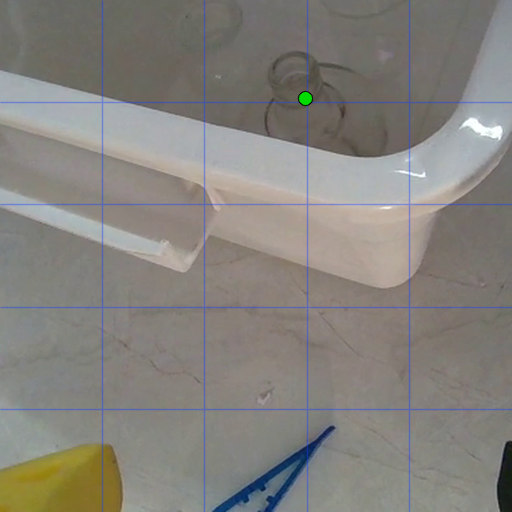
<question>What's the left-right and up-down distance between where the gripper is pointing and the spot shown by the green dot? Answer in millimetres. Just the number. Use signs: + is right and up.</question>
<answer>(-1, +37)</answer>
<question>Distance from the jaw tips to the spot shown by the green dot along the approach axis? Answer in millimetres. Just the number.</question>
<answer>173</answer>
